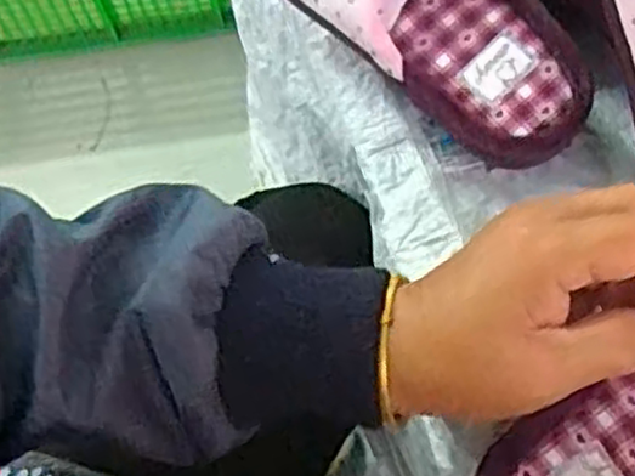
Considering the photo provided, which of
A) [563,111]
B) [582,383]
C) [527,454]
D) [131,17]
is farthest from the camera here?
[131,17]

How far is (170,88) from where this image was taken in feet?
3.625

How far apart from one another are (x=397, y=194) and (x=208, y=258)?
5.44 inches

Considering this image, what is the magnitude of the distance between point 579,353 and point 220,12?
916 mm

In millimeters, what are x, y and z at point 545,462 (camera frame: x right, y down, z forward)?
(92, 90, 349)

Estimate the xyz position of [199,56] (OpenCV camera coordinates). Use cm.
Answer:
(-14.8, -23.0, 110.9)

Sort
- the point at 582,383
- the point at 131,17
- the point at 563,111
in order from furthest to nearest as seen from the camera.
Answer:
the point at 131,17
the point at 563,111
the point at 582,383

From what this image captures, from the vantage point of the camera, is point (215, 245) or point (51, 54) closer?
point (215, 245)

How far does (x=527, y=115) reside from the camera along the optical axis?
41.4cm

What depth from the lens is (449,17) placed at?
42.8cm

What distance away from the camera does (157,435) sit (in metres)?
0.349

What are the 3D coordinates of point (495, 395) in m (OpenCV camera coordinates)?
(0.067, 0.059, 0.324)

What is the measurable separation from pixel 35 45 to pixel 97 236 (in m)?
0.899

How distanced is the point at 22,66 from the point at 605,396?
95.8 centimetres

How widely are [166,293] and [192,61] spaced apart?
820 millimetres

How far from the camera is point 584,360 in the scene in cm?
31.6

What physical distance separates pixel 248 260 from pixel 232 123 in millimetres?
766

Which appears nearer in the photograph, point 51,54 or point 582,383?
point 582,383

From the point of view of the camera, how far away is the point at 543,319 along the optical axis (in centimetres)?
31.1

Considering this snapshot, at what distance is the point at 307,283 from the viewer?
1.157 feet

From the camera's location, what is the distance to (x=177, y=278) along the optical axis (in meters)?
0.333

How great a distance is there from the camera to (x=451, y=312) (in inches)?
12.64

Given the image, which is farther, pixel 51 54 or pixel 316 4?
pixel 51 54
